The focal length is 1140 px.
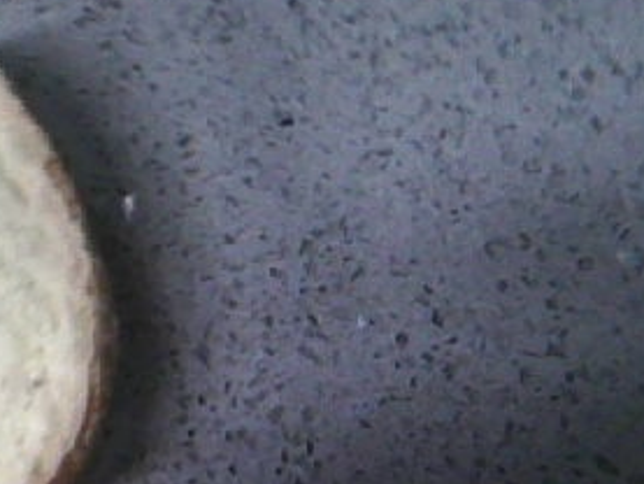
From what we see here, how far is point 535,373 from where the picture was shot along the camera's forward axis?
0.21 m

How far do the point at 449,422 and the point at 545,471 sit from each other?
0.02 meters

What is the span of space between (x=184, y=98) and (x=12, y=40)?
41 millimetres

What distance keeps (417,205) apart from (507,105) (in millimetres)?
27

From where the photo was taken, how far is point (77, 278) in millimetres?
190

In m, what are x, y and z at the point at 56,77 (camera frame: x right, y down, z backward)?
(-0.056, -0.035, -0.240)

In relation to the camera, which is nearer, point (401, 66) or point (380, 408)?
point (380, 408)

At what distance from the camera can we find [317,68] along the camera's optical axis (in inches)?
9.35

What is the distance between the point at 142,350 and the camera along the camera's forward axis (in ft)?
0.72

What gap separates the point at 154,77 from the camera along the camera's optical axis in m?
0.24

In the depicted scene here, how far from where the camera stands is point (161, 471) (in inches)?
8.30

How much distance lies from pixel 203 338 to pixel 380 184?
4.6cm

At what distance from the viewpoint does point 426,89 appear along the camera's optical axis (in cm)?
23.5

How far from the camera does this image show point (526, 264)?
8.74 inches

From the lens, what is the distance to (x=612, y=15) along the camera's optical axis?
0.24 metres

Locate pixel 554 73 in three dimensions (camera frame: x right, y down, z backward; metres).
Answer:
(0.044, -0.033, -0.235)

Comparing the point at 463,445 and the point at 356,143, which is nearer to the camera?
the point at 463,445

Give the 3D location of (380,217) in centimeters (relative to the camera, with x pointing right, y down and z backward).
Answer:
(1.1, -0.5, -22.6)

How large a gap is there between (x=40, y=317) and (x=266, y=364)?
4.8 centimetres

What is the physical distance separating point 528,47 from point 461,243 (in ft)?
0.14
